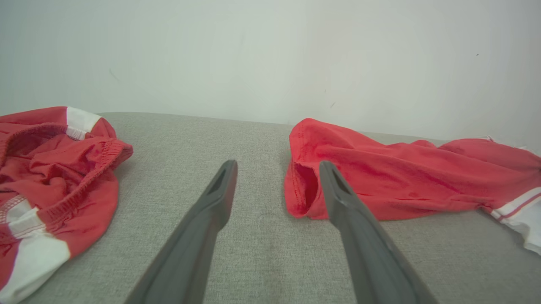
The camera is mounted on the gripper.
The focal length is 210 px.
The distance between the lens and the point at (x=312, y=23) is 0.476 meters.
Of the point at (x=288, y=119) and the point at (x=193, y=72), the camera is closer to the point at (x=193, y=72).
In the real scene, the pale wall at (x=270, y=55) and the point at (x=307, y=286) are separated by 0.506 meters, point to point.
The pale wall at (x=270, y=55) appears at a camera distance of 0.505 meters.
In this photo, of the point at (x=424, y=36) and the point at (x=173, y=164), the more distant one is the point at (x=424, y=36).
From the lens, the point at (x=307, y=286) is about 0.155 meters away.
Measured from the camera, the point at (x=365, y=17) is 0.477 meters away.
